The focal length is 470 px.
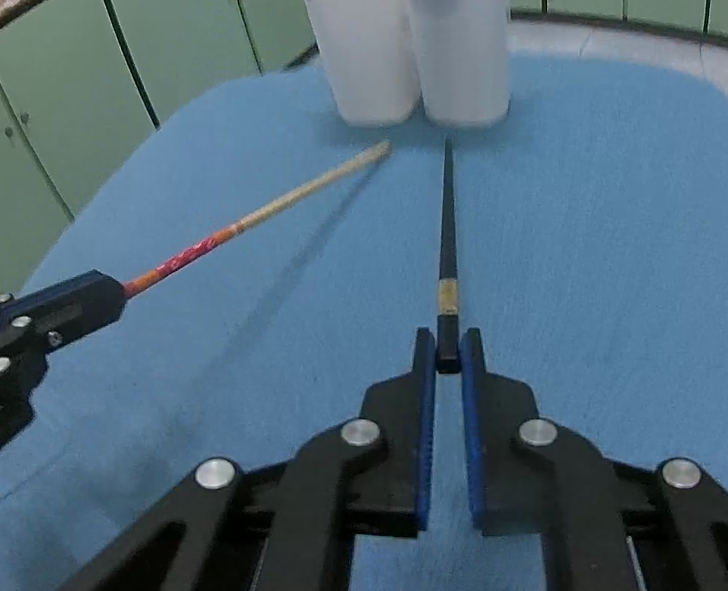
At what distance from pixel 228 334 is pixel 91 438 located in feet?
0.362

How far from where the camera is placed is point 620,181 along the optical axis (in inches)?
10.15

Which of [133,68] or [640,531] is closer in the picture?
[640,531]

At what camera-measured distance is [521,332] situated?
0.212 m

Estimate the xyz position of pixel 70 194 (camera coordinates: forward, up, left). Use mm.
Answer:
(1203, 264, 922)

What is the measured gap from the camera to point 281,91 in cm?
45.9

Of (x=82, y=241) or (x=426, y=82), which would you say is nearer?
(x=426, y=82)

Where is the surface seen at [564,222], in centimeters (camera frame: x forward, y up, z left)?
(24.9, 4.1, -11.5)

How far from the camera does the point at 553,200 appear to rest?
0.262m

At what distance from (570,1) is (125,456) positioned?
6.816 ft

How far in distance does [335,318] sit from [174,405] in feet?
0.338

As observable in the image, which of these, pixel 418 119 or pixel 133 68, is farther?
pixel 133 68

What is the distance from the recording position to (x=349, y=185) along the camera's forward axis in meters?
0.319

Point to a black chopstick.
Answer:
[447,228]

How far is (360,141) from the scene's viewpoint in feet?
1.157

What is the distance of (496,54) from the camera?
28.4 cm

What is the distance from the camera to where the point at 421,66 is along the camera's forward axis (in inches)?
11.90

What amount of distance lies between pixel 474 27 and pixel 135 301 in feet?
0.966
